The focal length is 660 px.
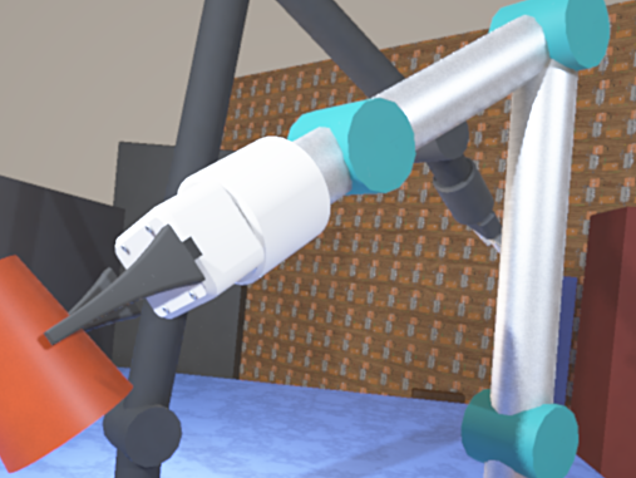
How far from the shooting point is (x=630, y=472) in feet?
5.65

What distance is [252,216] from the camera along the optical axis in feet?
1.18

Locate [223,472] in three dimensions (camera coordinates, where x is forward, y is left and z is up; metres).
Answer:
(0.916, 0.134, -0.332)

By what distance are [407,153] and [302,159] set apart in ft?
0.32

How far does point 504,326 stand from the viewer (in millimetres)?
530

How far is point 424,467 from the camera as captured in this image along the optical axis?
1.04 m

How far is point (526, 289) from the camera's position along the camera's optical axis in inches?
20.50

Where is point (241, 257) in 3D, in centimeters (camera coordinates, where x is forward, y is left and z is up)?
(34.8, 4.1, -1.0)

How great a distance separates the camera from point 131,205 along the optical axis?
7.003ft

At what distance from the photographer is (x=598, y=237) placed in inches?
76.13

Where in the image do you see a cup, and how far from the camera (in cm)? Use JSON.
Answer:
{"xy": [21, 361], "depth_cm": 27.3}

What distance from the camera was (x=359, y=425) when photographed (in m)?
1.28
